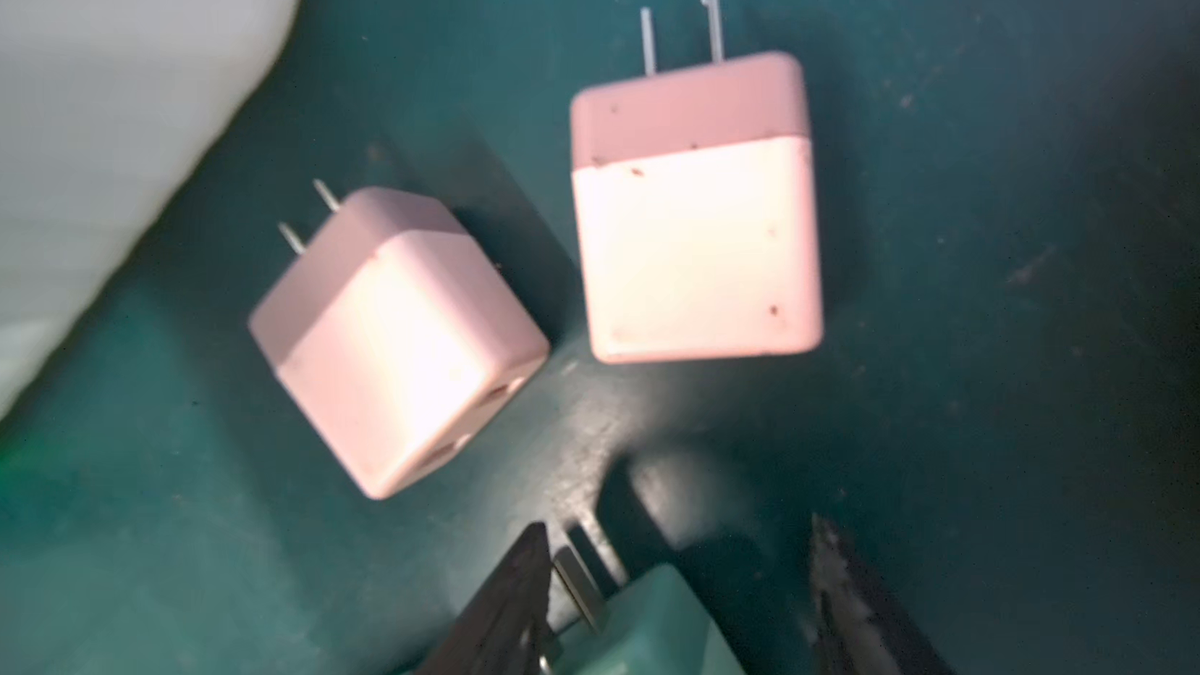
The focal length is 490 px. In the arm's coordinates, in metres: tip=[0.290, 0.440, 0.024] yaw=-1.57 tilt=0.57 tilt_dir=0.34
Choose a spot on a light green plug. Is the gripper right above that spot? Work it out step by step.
Light green plug: at (652, 669)
Where the gripper would land: (700, 545)
Offset right in the image ≈ -0.004 m
Offset up in the image ≈ -0.009 m
Image right, in the arm's axes = (cos(yaw), sin(yaw)) = (cos(-1.57), sin(-1.57)) = (0.001, -1.000)
Image up, in the arm's axes = (-sin(yaw), cos(yaw)) = (1.000, 0.001)
Move = offset right × image right + offset up × image up = -0.004 × (0.001, -1.000) + (-0.009) × (1.000, 0.001) = (-0.009, 0.004) m
Goal = tip + move = (0.290, 0.440) + (-0.009, 0.004) = (0.281, 0.444) m
Length of the move = √((-0.009)² + 0.004²) = 0.010 m
Lined up (within 0.02 m)? 0.010 < 0.02, so yes
